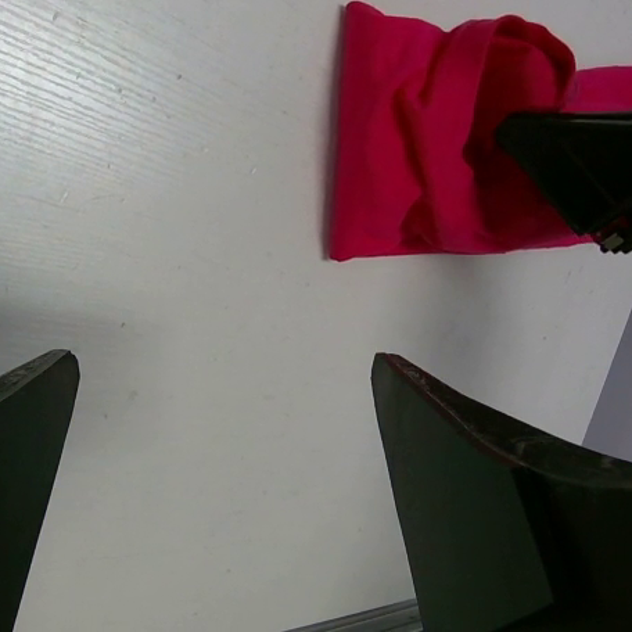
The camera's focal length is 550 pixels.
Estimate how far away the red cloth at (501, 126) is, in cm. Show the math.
Actual span ≈ 14.5 cm
Endpoints: (493, 251), (509, 16)
Span in the image = √((509 − 493)² + (251 − 16)²) = 236 px
Distance from the camera = focal length × actual span ÷ span in the image = 550 × 14.5 ÷ 236 = 33.8 cm
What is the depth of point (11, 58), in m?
0.243
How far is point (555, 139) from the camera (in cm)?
30.2
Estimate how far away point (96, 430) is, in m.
0.313
